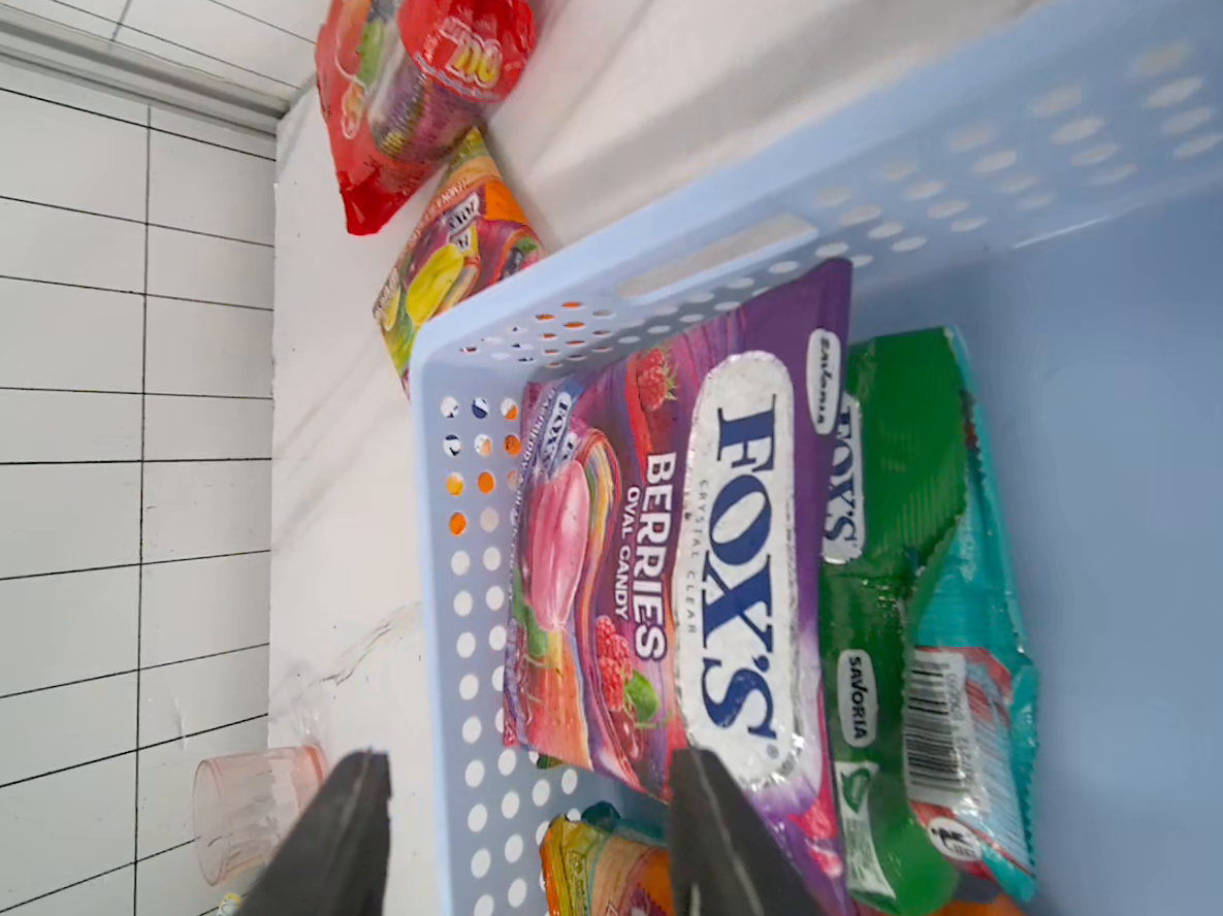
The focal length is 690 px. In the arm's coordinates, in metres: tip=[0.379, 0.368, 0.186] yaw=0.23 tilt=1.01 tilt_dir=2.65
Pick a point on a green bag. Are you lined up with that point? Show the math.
Green bag: pixel (893, 632)
Spot straight below the gripper: (916, 655)
Error right in the picture ~ -0.005 m
Error up in the picture ~ 0.004 m
Picture right, in the arm's axes = (cos(yaw), sin(yaw)) = (cos(0.23), sin(0.23)) = (0.974, 0.228)
Picture up, in the arm's axes = (-sin(yaw), cos(yaw)) = (-0.228, 0.974)
Move = error right * picture right + error up * picture up = -0.005 * (0.974, 0.228) + 0.004 * (-0.228, 0.974) = (-0.006, 0.003) m
Target = tip + move = (0.379, 0.368) + (-0.006, 0.003) = (0.373, 0.371) m
Length of the move = sqrt((-0.006)**2 + 0.003**2) = 0.007 m
Lined up (within 0.02 m)? 0.007 < 0.02, so yes
